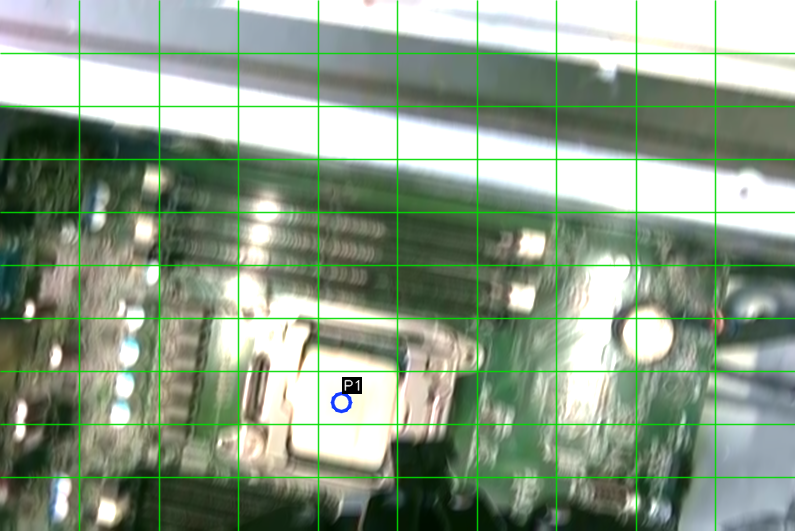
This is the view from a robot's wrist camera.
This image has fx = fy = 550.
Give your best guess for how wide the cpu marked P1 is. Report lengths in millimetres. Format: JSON {"estimate_mm": 44}
